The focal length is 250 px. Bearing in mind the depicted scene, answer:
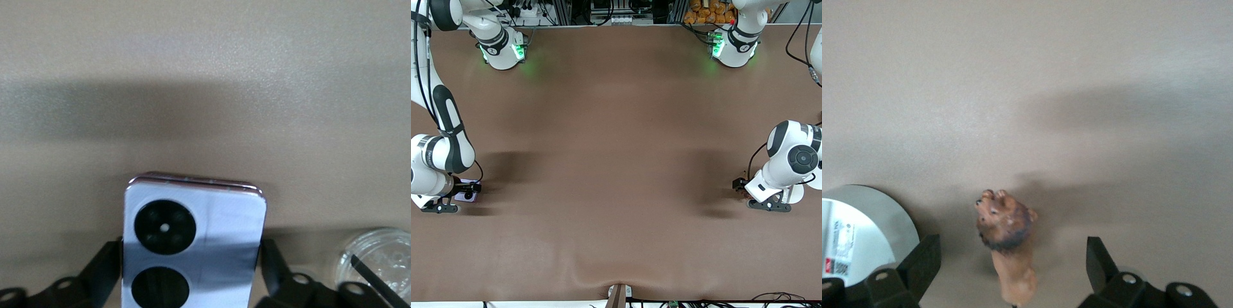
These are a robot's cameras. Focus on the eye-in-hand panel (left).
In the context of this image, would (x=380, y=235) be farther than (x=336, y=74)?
Yes

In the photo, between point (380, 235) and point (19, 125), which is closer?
point (19, 125)

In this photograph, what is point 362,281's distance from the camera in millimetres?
162

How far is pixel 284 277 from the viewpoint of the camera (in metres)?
0.111

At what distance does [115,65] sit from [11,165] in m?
0.083

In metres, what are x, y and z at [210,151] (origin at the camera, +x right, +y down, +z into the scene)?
(0.002, -0.002, 0.140)

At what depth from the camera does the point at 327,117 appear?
13.7 cm

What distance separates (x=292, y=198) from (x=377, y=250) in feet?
0.226

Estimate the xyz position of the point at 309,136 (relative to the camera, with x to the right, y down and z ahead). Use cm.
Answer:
(5.8, -1.1, 14.0)

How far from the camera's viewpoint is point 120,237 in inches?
6.08

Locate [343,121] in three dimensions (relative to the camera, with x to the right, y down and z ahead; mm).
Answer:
(76, -19, 138)

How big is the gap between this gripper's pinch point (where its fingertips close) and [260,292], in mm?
57

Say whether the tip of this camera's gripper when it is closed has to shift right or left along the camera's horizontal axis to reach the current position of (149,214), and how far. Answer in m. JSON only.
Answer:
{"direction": "left", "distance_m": 0.020}

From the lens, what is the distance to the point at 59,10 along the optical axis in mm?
121

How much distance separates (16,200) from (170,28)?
13.1 centimetres

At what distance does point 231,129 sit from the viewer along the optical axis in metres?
0.138

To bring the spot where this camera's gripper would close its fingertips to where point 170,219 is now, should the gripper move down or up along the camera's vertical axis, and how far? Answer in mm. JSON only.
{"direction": "up", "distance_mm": 26}

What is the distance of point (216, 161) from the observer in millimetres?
142

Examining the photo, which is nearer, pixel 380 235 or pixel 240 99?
pixel 240 99

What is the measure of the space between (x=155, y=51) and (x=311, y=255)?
0.506 feet

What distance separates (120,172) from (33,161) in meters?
0.049

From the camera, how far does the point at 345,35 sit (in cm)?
12.7

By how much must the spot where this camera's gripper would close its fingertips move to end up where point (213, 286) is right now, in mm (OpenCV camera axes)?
(14, 15, -23)

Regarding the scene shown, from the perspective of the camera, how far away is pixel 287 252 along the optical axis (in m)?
0.159
